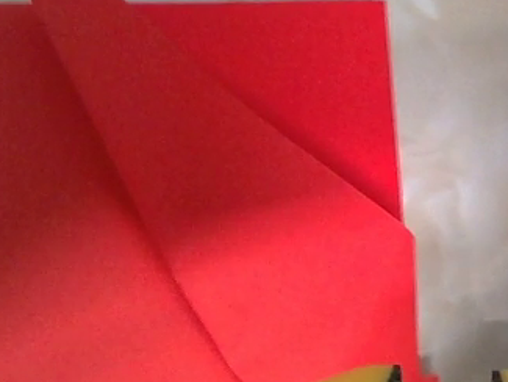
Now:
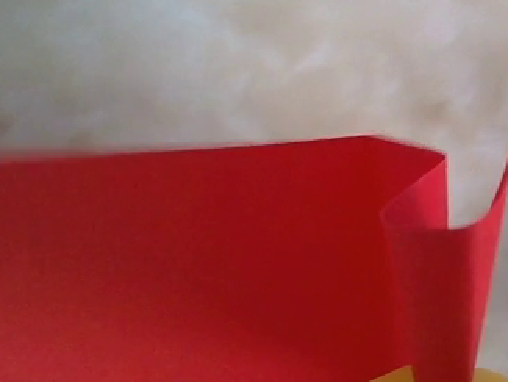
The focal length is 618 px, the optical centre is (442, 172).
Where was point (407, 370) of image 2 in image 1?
on the gripper
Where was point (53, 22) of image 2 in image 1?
out of view
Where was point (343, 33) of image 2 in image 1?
out of view
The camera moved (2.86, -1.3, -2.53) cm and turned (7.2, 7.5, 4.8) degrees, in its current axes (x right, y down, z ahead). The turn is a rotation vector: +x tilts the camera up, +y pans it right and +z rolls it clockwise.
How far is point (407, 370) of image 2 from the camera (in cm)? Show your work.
In image 1: it moves with the camera, so can't triangulate
Depth by eye ≈ 8.6 cm
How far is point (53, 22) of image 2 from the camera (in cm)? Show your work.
In image 1: out of view, so can't triangulate
Depth by eye ≈ 15.4 cm
